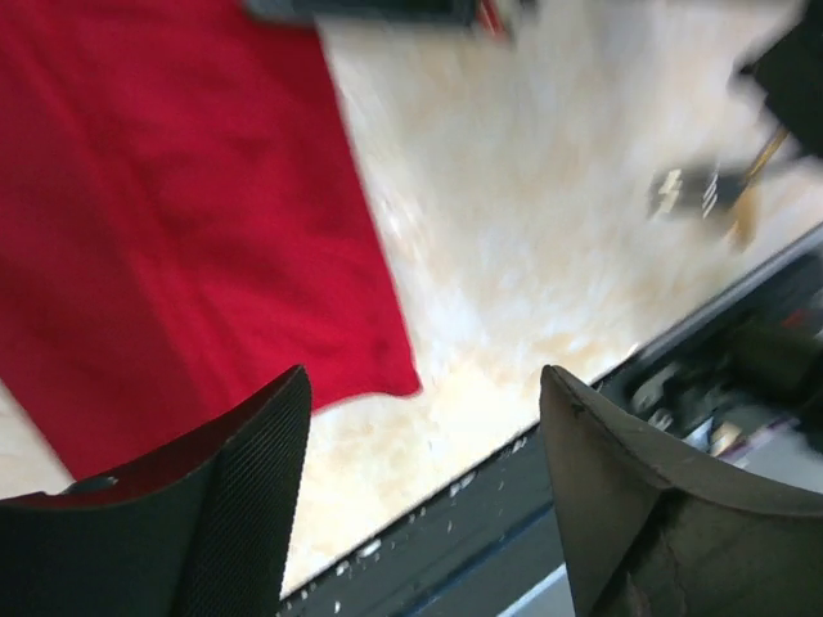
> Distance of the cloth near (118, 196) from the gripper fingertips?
14.3 centimetres.
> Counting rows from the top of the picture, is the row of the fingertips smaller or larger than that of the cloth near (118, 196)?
Larger.
